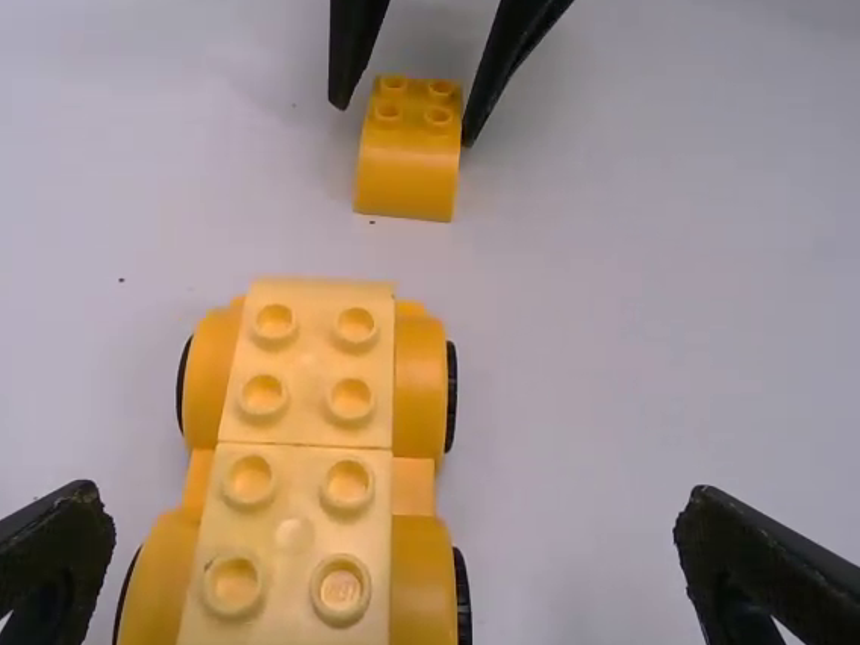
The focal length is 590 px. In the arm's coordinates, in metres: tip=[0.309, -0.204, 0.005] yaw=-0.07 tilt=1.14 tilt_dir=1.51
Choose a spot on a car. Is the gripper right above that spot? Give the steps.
Car: at (302, 435)
Where the gripper would land: (392, 527)
Error right in the picture ≈ -0.016 m
Error up in the picture ≈ 0.016 m
Picture right, in the arm's axes = (cos(yaw), sin(yaw)) = (cos(-0.07), sin(-0.07)) = (0.998, -0.070)
Picture up, in the arm's axes = (-sin(yaw), cos(yaw)) = (0.070, 0.998)
Move = error right × picture right + error up × picture up = -0.016 × (0.998, -0.070) + 0.016 × (0.070, 0.998) = (-0.015, 0.017) m
Goal = tip + move = (0.309, -0.204) + (-0.015, 0.017) = (0.294, -0.187) m
Distance to move = √((-0.015)² + 0.017²) = 0.023 m
Lined up (within 0.02 m)? 0.023 ≥ 0.02, so no
